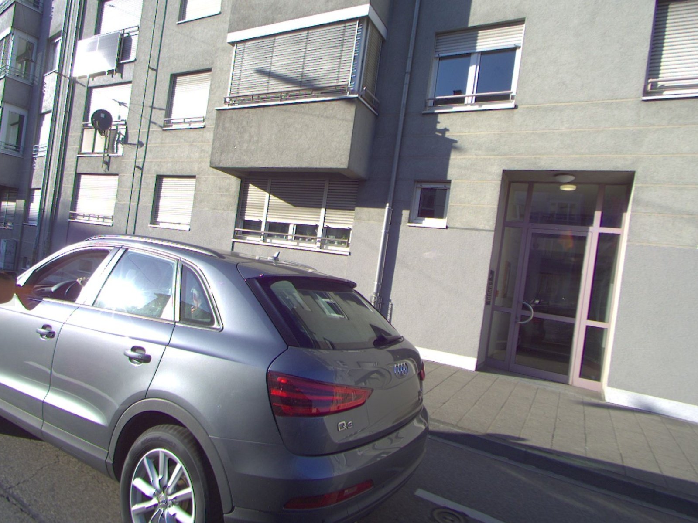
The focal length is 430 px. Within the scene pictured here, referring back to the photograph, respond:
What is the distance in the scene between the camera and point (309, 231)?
31.7 ft

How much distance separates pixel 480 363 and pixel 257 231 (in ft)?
17.9

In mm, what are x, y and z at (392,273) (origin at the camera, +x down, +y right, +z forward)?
(210, 813, 8210)

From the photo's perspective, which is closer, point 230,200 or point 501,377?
point 501,377

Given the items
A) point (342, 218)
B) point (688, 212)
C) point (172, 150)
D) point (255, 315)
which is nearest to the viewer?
point (255, 315)

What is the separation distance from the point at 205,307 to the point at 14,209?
18.6 meters

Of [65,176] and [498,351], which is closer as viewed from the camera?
[498,351]

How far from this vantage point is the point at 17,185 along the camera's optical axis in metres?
16.0

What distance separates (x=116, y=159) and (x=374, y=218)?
8.65 metres

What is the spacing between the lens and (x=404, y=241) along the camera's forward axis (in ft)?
26.8

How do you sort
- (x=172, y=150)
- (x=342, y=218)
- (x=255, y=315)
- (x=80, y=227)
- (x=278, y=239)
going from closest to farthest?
(x=255, y=315) < (x=342, y=218) < (x=278, y=239) < (x=172, y=150) < (x=80, y=227)

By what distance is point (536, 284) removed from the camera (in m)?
11.9

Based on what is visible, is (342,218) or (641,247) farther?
(342,218)

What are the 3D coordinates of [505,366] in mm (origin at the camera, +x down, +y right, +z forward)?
(1822, 2814, 7876)

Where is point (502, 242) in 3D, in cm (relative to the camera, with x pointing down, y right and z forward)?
(-33, 282, 812)

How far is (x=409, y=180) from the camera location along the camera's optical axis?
8.25m

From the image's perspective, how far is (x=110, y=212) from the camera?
12.6 m

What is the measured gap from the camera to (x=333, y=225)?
900cm

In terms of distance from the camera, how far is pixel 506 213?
813 cm

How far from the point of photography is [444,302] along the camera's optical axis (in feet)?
25.3

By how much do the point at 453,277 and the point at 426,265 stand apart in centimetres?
53

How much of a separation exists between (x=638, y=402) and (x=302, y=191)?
22.8ft

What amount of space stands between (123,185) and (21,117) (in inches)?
373
